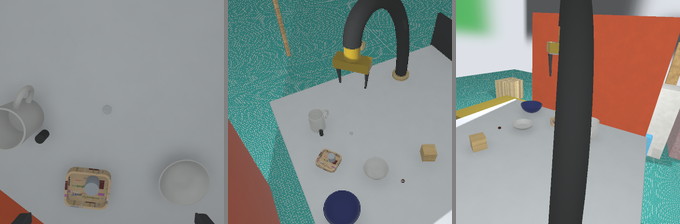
Operator: What's the z-distance of the point at x=148, y=77 from the camera in meters? Answer in JSON.
Robot: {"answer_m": 0.396}
Operator: Give me the range from the camera to the cylinder @ x=92, y=185. (Unit: meters) Answer in JSON.
Robot: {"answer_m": 0.415}
Operator: What distance separates the cylinder @ x=92, y=185 from the cap @ x=42, y=136 in meters? Answer in JSON.
Robot: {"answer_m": 0.138}
